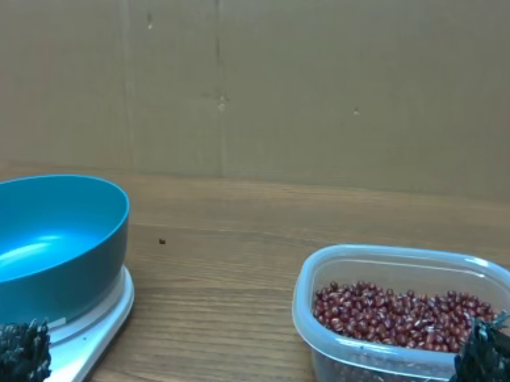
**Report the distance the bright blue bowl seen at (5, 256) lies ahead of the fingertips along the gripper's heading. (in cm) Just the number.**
24.6

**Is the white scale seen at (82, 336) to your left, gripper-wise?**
Yes.

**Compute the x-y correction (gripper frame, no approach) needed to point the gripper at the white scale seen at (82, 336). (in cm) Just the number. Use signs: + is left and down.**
13.4, 16.3

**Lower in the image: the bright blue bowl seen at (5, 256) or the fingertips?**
The fingertips.

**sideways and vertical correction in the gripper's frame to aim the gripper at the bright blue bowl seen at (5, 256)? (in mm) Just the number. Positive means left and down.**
227, 140

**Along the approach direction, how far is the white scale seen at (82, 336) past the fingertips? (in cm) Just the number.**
17.2

